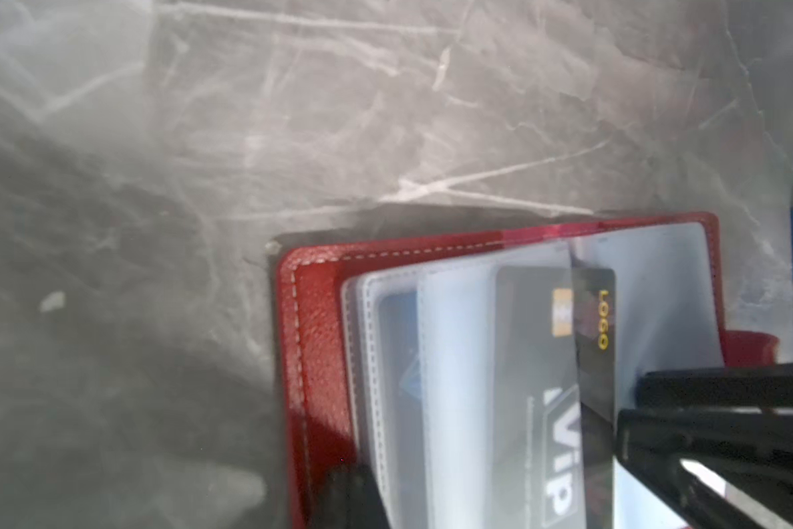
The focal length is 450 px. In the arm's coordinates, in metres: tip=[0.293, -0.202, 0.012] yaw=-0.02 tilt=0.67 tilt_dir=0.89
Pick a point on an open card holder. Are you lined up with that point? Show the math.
Open card holder: at (319, 360)
Going straight down, the gripper lands at: (351, 493)
Error right in the picture: about -0.008 m
Error up in the picture: about 0.027 m
Picture right, in the arm's axes = (cos(yaw), sin(yaw)) = (cos(-0.02), sin(-0.02)) = (1.000, -0.020)
Picture up, in the arm's axes = (-sin(yaw), cos(yaw)) = (0.020, 1.000)
Move = error right * picture right + error up * picture up = -0.008 * (1.000, -0.020) + 0.027 * (0.020, 1.000) = (-0.007, 0.027) m
Target = tip + move = (0.293, -0.202) + (-0.007, 0.027) = (0.286, -0.175) m
Distance to move = sqrt((-0.007)^2 + 0.027^2) = 0.028 m
Lined up (within 0.02 m)? 0.028 >= 0.02, so no
